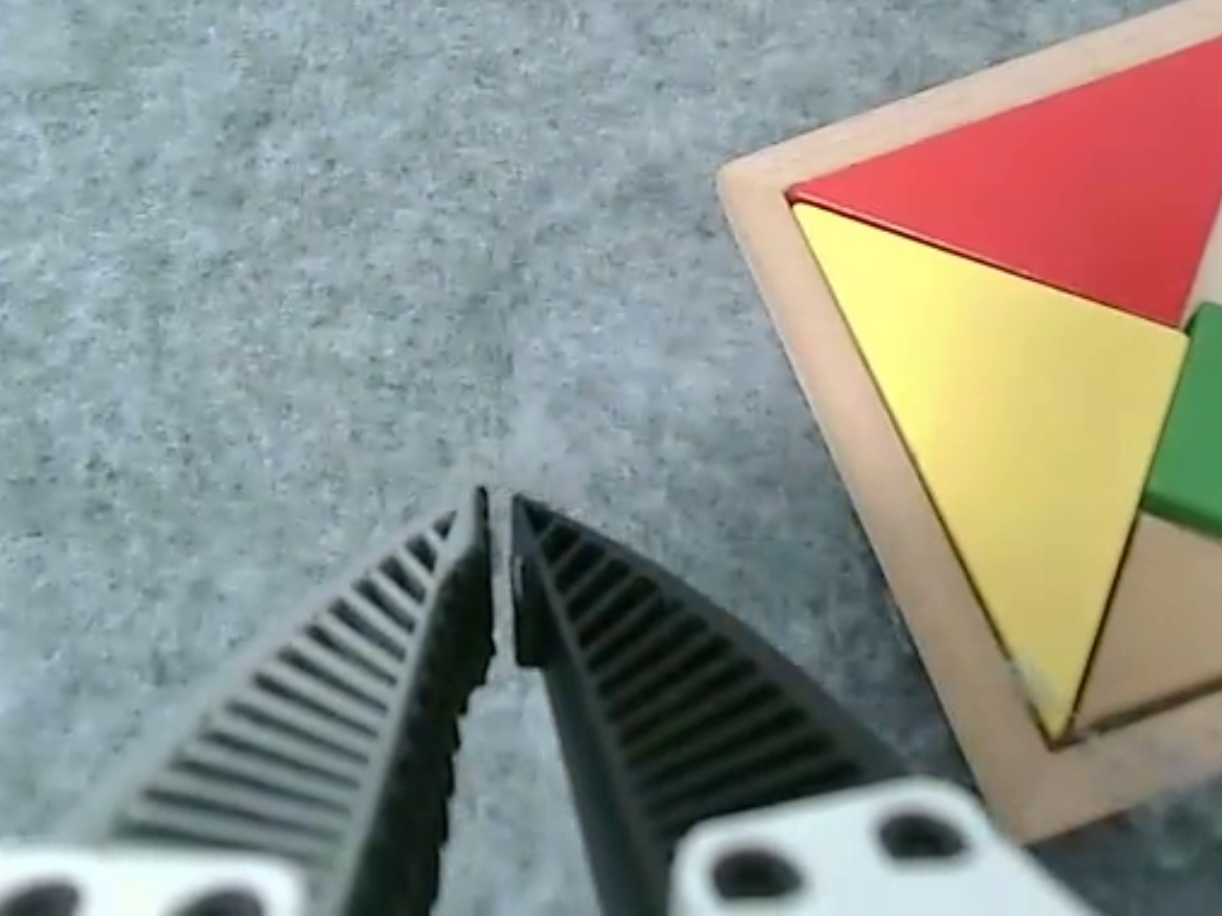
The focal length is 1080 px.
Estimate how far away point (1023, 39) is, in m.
0.218
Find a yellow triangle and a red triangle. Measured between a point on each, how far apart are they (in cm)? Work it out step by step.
Yellow triangle: at (1023, 391), depth ≈ 17.8 cm
Red triangle: at (1088, 191), depth ≈ 19.1 cm
Difference in the image plane ≈ 3.8 cm
Depth difference = 19.1 − 17.8 = 1.3 cm
Distance = √(difference in the image plane² + depth difference²) = √(3.8² + 1.3²) = 4.0 cm
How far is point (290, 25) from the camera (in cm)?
24.5
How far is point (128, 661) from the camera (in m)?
0.192
